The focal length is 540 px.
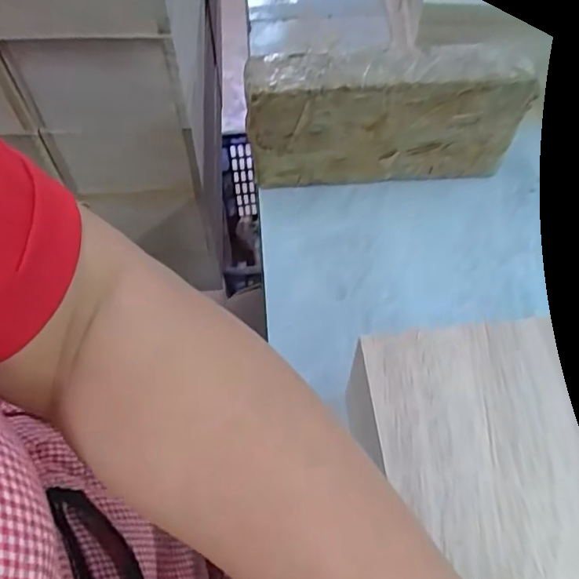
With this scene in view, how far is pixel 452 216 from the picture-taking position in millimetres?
436

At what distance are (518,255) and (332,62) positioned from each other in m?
0.208

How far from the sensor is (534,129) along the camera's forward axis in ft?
1.620

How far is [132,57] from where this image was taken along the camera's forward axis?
0.395m

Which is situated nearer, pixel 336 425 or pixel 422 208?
pixel 336 425

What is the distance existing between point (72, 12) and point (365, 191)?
0.275 meters

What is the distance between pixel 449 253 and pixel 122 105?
282 millimetres

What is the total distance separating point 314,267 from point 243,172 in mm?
834

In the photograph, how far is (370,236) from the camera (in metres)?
0.434

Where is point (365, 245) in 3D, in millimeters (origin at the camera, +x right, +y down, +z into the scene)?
(61, -35, 430)

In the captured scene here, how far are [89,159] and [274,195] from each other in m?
0.171

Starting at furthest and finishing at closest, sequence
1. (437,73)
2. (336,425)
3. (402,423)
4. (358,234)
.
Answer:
1. (358,234)
2. (437,73)
3. (402,423)
4. (336,425)

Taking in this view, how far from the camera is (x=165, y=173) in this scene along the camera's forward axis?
0.506 meters

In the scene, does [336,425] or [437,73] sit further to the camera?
[437,73]

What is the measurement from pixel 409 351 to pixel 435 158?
0.219 meters

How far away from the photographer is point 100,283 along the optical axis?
0.196 meters

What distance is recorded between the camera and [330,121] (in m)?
0.403

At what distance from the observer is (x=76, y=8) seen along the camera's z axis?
0.418m

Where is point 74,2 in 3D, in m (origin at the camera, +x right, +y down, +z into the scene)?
(-0.164, -0.219, 0.413)

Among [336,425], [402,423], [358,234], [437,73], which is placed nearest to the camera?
[336,425]

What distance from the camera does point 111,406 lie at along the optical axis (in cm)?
18.8

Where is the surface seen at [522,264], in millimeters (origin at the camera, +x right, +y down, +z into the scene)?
(185, -20, 428)

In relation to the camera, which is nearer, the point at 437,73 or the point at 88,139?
the point at 437,73
